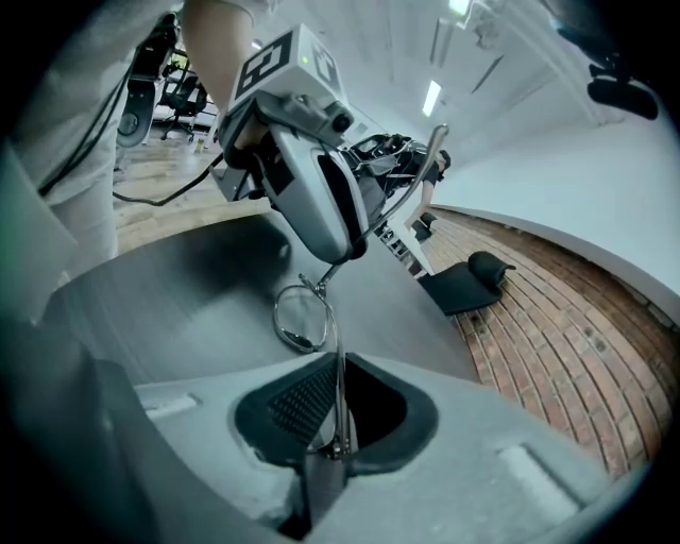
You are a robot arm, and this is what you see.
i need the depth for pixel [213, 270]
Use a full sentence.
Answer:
Pixel [213, 270] has a depth from the camera of 103 mm.
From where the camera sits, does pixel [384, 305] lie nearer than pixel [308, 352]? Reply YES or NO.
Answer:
NO
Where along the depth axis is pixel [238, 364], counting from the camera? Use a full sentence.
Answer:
The picture puts pixel [238, 364] at a depth of 81 mm.
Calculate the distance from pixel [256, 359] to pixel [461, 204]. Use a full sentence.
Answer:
Measured in 3D, the distance from pixel [256, 359] to pixel [461, 204] is 2181 mm.
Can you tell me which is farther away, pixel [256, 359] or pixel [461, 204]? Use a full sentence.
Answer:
Depth comparison of pixel [256, 359] and pixel [461, 204]: the farther is pixel [461, 204].
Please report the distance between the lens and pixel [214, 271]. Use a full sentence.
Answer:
The depth of pixel [214, 271] is 103 mm.
